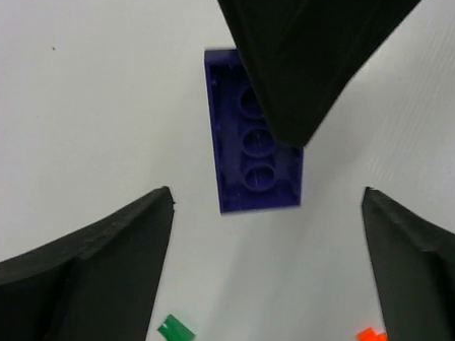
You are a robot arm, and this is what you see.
Q: Answer true or false: in the wrist camera view, the gripper is to the right of the small orange-red lego at [369, 340].
A: false
Q: Coming at the small orange-red lego at [369, 340] from the side nearest the gripper: is that from the right or left in the image?
A: left
